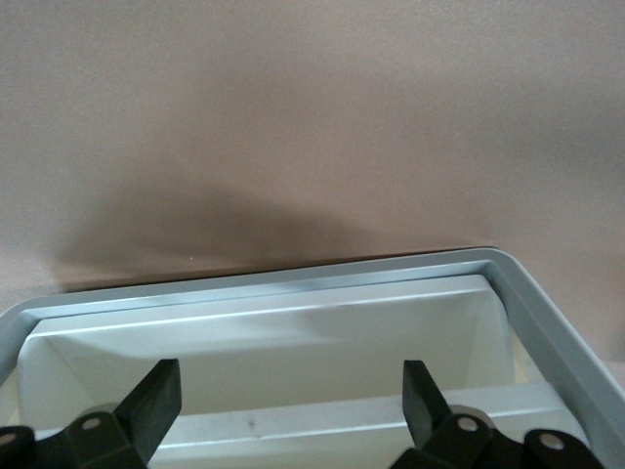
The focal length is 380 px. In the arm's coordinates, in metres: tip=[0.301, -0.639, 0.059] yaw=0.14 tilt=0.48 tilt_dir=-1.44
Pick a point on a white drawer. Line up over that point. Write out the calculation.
White drawer: at (274, 342)
Going straight down, the gripper lands at: (291, 381)
Error right in the picture ≈ -0.012 m
Error up in the picture ≈ -0.022 m, after correcting for the viewing angle (in raw pixels, the point is above the landing spot)
Picture right, in the arm's axes = (cos(yaw), sin(yaw)) = (cos(0.14), sin(0.14)) = (0.990, 0.140)
Picture up, in the arm's axes = (-sin(yaw), cos(yaw)) = (-0.140, 0.990)
Move = error right × picture right + error up × picture up = -0.012 × (0.990, 0.140) + (-0.022) × (-0.140, 0.990) = (-0.009, -0.023) m
New position = tip + move = (0.301, -0.639) + (-0.009, -0.023) = (0.292, -0.662) m
Distance to move = √((-0.009)² + (-0.023)²) = 0.025 m
Already lined up (within 0.02 m)? 0.025 ≥ 0.02, so no
